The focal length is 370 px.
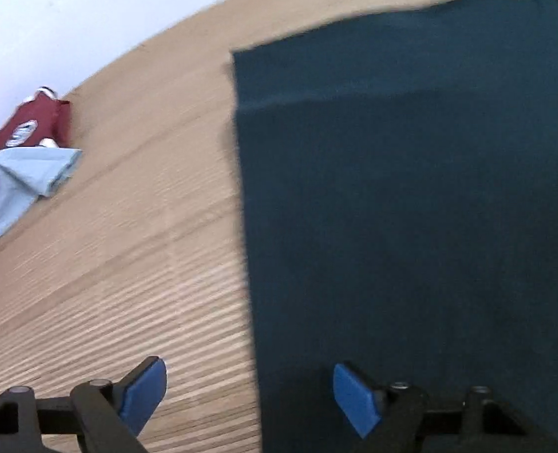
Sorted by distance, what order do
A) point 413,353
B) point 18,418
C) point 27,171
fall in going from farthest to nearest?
point 27,171
point 413,353
point 18,418

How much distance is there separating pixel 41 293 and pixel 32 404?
288 mm

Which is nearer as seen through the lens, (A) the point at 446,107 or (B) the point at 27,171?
(A) the point at 446,107

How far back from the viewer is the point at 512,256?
17.6cm

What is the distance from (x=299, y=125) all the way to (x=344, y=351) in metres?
0.181

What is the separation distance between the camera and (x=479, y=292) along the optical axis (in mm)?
172

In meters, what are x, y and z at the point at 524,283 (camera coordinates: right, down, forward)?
(0.131, 0.026, 0.166)

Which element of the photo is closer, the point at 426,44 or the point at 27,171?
the point at 426,44

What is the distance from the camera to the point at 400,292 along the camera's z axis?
187 mm

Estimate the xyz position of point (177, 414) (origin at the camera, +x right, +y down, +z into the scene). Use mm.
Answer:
(-58, 108, 191)

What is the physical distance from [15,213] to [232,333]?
15.90 inches

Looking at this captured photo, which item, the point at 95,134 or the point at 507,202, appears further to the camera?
the point at 95,134

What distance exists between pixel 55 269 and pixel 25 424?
0.986ft

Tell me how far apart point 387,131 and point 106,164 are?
0.994 ft

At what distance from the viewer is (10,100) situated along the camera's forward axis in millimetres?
575

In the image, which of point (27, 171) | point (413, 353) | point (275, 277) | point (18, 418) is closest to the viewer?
point (18, 418)

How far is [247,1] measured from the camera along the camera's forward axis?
545mm

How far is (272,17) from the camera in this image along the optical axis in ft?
1.518

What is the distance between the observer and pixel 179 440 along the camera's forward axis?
179mm

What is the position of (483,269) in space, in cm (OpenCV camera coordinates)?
(11.0, 2.0, 17.9)

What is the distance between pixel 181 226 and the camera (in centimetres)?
28.2

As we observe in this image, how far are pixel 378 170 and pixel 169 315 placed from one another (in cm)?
16.9

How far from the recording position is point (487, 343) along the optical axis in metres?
0.156
